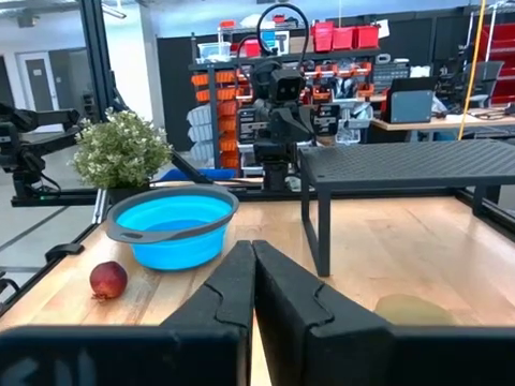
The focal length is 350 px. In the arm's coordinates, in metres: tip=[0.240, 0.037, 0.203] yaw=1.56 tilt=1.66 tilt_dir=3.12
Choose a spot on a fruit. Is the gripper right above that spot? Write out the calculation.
Fruit: pixel (108, 273)
Where the gripper would land: below the image
Error right in the image ≈ -0.163 m
Error up in the image ≈ 0.300 m
Image right, in the arm's axes = (cos(yaw), sin(yaw)) = (cos(1.56), sin(1.56)) = (0.011, 1.000)
Image up, in the arm's axes = (-sin(yaw), cos(yaw)) = (-1.000, 0.011)
Move = error right × image right + error up × image up = -0.163 × (0.011, 1.000) + 0.300 × (-1.000, 0.011) = (-0.302, -0.160) m
Target = tip + move = (0.240, 0.037) + (-0.302, -0.160) = (-0.062, -0.123) m
Distance to move = √((-0.302)² + (-0.160)²) = 0.342 m
Lined up (within 0.02 m)? 0.342 ≥ 0.02, so no
